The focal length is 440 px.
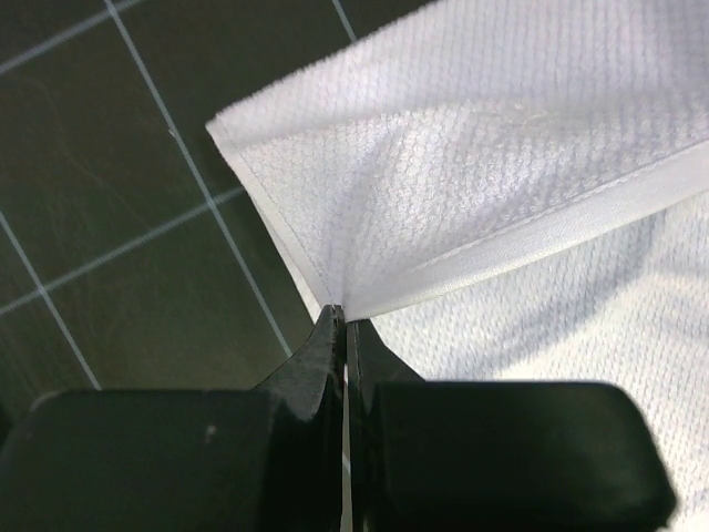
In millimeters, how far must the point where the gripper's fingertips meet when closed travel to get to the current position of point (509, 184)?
89

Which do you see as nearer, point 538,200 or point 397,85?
point 538,200

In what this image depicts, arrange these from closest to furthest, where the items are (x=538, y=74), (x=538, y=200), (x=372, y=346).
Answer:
(x=372, y=346) → (x=538, y=200) → (x=538, y=74)

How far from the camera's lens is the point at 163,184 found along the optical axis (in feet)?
0.749

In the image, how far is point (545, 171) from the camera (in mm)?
178

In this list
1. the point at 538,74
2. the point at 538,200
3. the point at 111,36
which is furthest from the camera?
the point at 111,36

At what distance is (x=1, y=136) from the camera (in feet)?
0.737

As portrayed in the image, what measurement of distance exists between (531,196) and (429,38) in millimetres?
94

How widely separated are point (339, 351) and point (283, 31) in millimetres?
186

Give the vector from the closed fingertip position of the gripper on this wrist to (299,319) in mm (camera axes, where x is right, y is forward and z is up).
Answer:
(-27, 87, -10)

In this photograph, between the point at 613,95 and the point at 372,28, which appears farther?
the point at 372,28

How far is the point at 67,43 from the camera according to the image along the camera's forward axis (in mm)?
220

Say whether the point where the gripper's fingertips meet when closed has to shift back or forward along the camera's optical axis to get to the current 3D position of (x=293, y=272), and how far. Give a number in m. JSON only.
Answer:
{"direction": "forward", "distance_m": 0.082}

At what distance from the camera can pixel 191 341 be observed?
0.237 m

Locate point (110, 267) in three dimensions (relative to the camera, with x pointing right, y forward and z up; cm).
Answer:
(-13.2, 23.2, 0.0)

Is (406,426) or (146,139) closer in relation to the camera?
(406,426)

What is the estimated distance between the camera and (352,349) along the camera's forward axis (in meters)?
0.106

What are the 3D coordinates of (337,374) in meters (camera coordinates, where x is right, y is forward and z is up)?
(-0.004, 0.091, -0.022)

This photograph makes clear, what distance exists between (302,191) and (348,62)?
6.8cm

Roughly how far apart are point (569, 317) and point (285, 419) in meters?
0.225

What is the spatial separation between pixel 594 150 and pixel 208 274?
0.634 feet

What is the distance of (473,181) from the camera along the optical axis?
180 mm

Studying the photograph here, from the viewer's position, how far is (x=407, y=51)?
0.678 ft

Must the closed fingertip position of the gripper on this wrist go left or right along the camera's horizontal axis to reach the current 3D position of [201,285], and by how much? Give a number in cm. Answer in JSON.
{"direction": "left", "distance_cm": 8.0}

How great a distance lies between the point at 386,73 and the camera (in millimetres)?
207

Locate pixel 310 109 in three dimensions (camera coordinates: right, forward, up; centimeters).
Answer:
(-2.2, 21.0, 7.7)

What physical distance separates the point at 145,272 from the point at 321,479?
0.205 m
